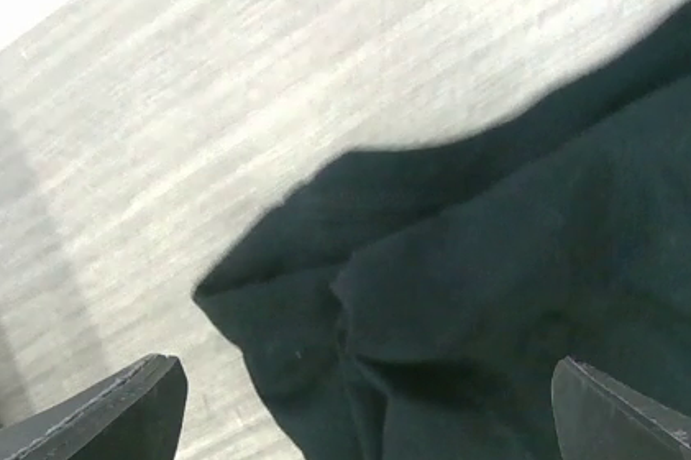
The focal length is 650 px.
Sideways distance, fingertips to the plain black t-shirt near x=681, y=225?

right 110 mm

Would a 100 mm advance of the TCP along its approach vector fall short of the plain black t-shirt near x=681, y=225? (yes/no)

no

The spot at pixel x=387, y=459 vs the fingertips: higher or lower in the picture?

lower

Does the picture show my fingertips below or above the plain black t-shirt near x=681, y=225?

below

